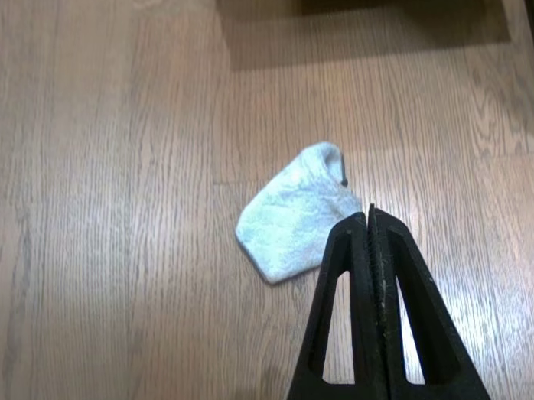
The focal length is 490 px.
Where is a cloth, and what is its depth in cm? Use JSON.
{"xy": [296, 212], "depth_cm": 64.7}
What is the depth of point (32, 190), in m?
0.732
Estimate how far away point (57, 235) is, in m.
0.710
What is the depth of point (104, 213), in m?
0.714
